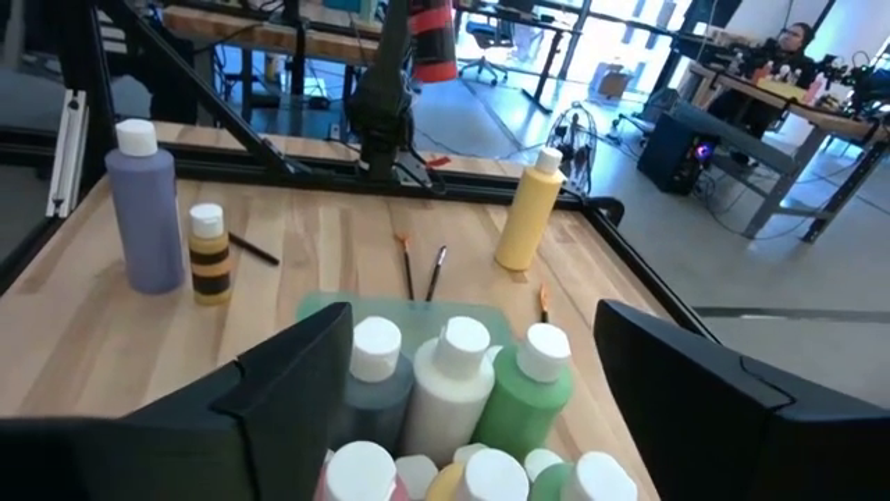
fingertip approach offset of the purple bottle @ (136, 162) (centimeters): 27
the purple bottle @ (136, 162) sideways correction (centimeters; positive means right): -26
